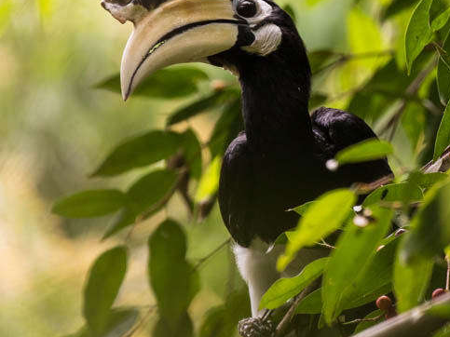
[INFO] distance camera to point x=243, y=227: 1.37 m
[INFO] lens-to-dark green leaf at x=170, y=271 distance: 1.31 m
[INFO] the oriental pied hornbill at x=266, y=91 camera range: 1.35 m
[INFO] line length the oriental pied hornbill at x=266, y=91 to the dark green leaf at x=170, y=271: 0.22 m
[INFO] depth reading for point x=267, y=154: 1.34 m
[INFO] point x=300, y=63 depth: 1.37 m
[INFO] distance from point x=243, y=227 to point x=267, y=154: 0.09 m
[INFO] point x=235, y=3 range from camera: 1.33 m
